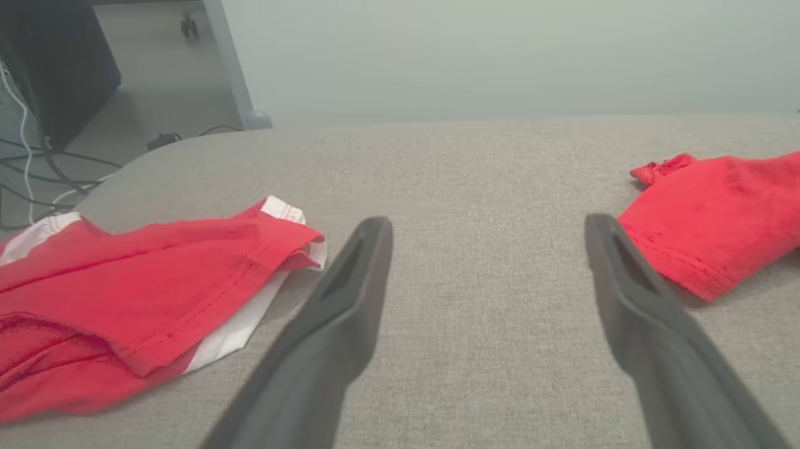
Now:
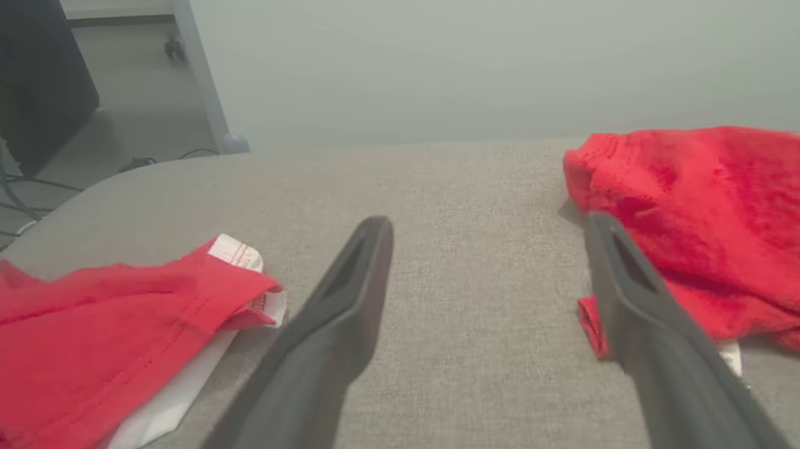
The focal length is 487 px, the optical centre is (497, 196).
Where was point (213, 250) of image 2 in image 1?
[265, 207]
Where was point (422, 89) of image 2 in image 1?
[434, 69]
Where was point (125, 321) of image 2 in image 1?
[203, 261]
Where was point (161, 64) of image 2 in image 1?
[178, 42]
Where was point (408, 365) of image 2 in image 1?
[428, 301]
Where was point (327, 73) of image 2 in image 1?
[345, 54]
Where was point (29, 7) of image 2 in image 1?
out of view
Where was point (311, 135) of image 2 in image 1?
[330, 113]
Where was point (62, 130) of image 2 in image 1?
[88, 107]
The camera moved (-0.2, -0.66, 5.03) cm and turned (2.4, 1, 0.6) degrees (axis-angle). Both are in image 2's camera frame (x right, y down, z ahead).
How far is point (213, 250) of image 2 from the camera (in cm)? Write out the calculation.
Match in image 1: (265, 207)
Lens distortion: small
With the camera's turn undone = (265, 207) rotated by (-2.4, -1, -0.6) degrees = (254, 230)
Parallax in x = 254 - 213 = 41 px
Pixels from centre = 254 - 497 = -243 px
Depth = (focal length * move right - pixels from centre * move ahead) / parallax = (487 * (-0.2) - (-243) * 5.03) / 41 = (-97.4 - (-1222.29)) / 41 = 1124.89 / 41 = 27.4 cm
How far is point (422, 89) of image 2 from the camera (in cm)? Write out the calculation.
Match in image 1: (434, 69)
Lens distortion: small
With the camera's turn undone = (434, 69) rotated by (-2.4, -1, -0.6) degrees = (425, 91)
Parallax in x = 425 - 422 = 3 px, too small to triangulate
Estimated depth ≈ 74.1 cm
